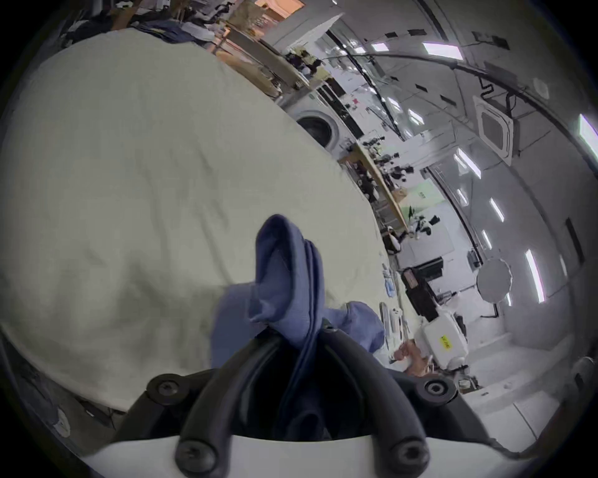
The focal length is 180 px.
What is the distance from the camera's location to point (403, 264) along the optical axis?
14.747 feet

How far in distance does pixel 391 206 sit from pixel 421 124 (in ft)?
21.992

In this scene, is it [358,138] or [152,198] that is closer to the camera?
[152,198]

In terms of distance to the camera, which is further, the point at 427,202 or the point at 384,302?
the point at 427,202

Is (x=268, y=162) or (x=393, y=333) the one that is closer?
(x=268, y=162)

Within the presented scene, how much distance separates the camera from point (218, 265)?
23.4 centimetres

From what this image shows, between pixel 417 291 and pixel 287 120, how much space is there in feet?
2.898

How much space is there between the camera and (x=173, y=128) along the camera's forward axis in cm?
23.6

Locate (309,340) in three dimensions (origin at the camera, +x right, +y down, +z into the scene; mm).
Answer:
(5, 50, 78)

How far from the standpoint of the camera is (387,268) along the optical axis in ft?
3.340

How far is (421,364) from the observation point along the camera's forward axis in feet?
0.801

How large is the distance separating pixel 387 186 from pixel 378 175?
0.769 m

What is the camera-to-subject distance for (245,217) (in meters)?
0.310

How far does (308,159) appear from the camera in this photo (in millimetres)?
693

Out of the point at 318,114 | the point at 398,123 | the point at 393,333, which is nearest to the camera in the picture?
the point at 393,333

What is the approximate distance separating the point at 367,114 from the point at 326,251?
8.343 m

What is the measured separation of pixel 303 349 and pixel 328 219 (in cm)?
53.2

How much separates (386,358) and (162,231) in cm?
80.8

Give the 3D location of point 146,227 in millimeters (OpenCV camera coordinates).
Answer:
(-190, -14, 168)

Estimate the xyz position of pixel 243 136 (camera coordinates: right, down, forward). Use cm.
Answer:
(-14.5, -27.0, 40.1)

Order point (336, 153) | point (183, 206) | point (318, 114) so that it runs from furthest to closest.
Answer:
point (336, 153) > point (318, 114) > point (183, 206)

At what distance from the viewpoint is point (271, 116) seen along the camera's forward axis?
24.18 inches

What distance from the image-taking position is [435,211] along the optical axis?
13.920 ft
